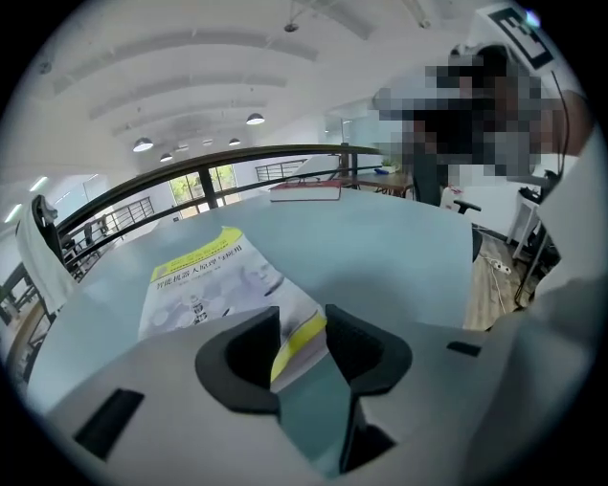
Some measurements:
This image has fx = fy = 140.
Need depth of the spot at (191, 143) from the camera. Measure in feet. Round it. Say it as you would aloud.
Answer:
twelve feet
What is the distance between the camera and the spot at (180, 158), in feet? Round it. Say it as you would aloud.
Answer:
twelve feet
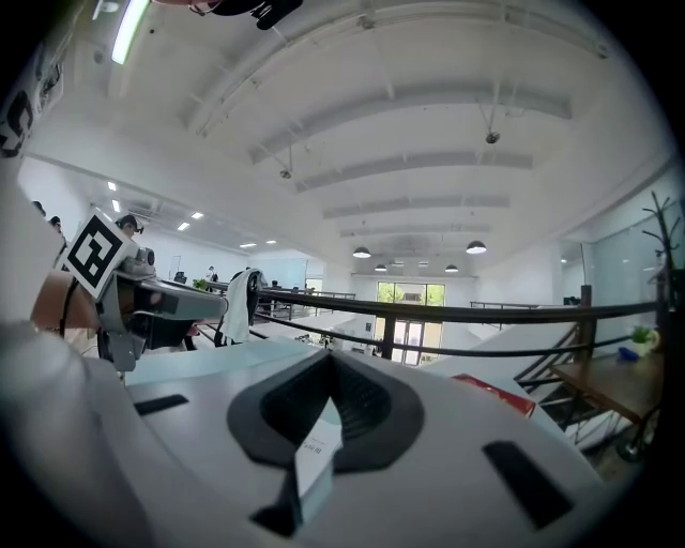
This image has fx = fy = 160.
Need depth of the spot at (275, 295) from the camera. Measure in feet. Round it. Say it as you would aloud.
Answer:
four feet
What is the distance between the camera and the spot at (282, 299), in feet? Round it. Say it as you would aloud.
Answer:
four feet
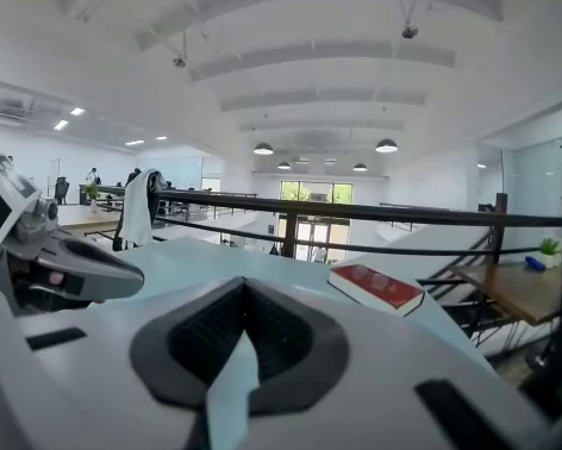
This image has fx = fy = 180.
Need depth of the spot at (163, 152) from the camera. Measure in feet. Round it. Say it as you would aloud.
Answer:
fifteen feet
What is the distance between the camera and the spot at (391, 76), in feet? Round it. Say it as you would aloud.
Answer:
nine feet
